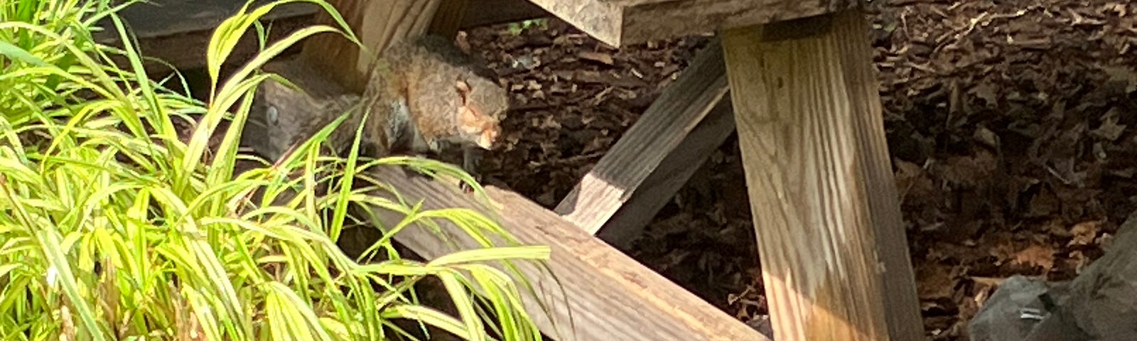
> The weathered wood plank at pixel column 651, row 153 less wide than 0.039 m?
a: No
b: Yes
a
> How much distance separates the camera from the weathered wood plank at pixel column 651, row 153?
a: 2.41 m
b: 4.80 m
a
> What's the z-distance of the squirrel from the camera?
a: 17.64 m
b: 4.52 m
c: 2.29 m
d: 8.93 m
c
